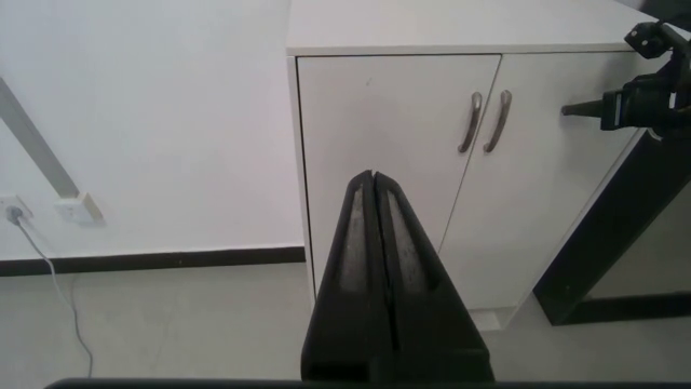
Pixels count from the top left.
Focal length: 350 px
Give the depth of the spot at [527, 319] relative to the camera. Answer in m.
About 1.013 m.
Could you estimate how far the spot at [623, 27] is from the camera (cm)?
About 46.7 cm.
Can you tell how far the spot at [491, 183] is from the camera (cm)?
About 56.6 cm.
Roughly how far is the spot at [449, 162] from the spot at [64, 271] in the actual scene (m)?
About 1.137 m.
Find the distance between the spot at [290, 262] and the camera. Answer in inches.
About 42.8 in.
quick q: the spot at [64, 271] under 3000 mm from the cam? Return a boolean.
True
